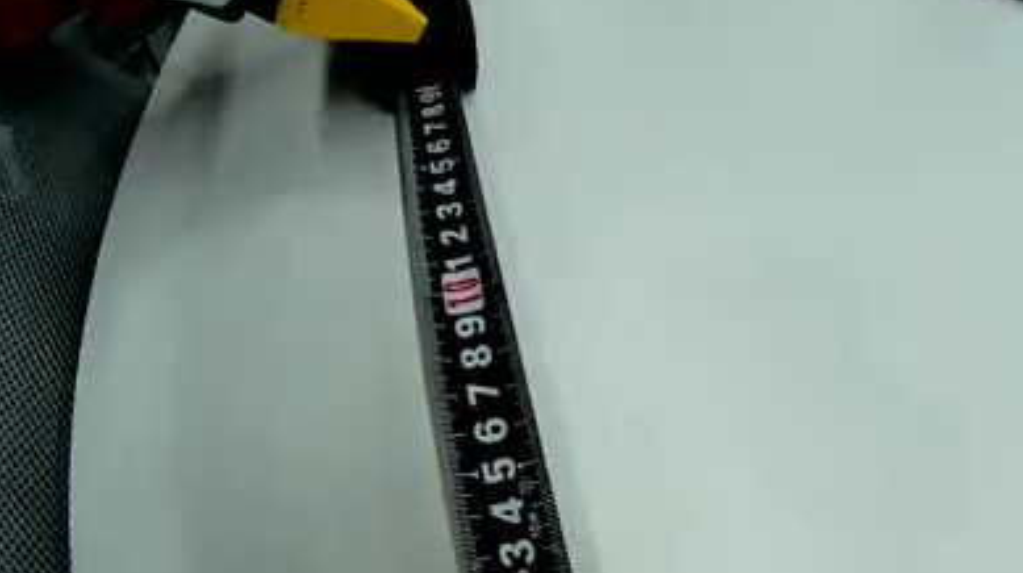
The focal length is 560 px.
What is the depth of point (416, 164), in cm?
15.5
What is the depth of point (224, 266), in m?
0.176
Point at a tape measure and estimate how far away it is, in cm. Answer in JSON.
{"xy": [500, 503], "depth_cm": 11.4}
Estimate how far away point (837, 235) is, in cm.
16.0
